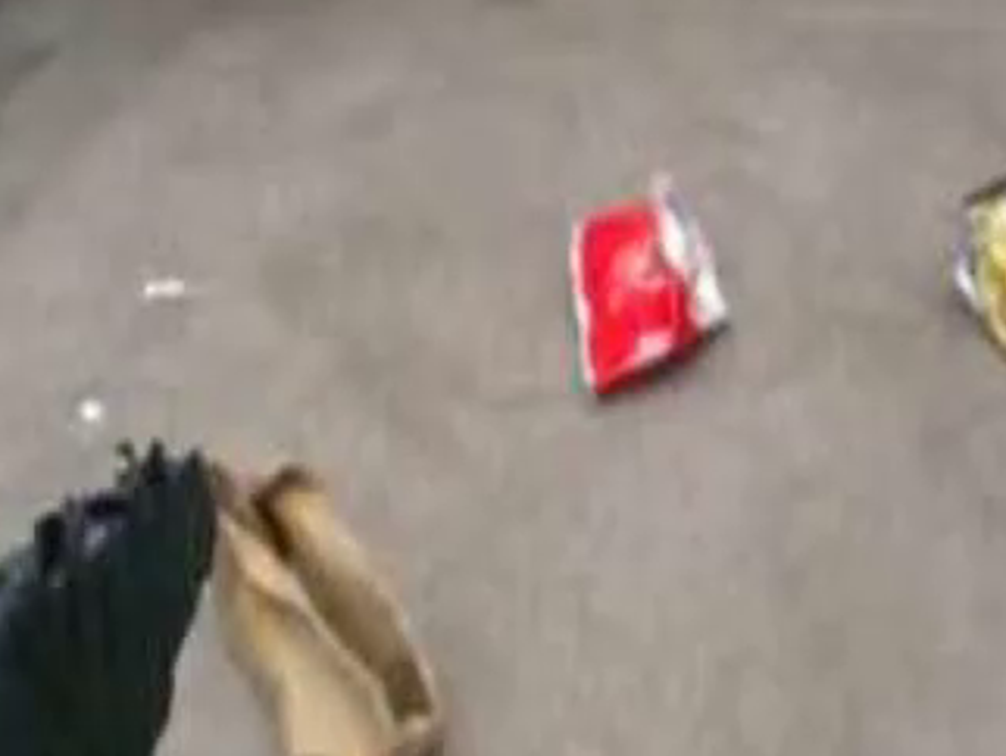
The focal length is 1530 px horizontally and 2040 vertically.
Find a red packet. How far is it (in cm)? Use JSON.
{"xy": [651, 304], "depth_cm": 98.0}
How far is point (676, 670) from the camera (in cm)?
79.1
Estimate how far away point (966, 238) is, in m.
1.08
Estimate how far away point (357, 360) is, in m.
1.01
